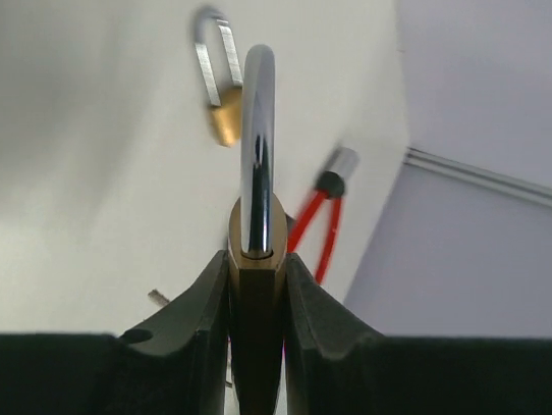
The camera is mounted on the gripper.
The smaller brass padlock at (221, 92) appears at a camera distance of 22.4 centimeters.
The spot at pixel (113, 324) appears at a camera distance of 21.9 centimeters.
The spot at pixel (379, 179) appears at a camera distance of 67.2 centimeters.
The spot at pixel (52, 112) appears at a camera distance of 14.6 centimeters.
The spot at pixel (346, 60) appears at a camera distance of 37.0 centimeters.
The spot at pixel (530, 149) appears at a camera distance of 62.4 centimeters.
